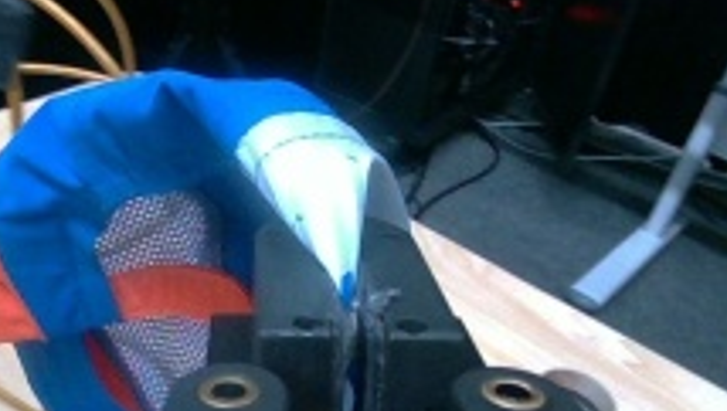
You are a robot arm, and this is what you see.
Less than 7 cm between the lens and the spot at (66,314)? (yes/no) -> no
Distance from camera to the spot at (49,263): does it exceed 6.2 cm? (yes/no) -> yes
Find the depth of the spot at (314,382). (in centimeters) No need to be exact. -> 8 cm from the camera.
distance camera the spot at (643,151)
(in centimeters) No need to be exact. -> It's 214 cm away.
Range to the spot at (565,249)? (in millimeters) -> 1734 mm, roughly.
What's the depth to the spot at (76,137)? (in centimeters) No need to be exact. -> The spot at (76,137) sits about 13 cm away.
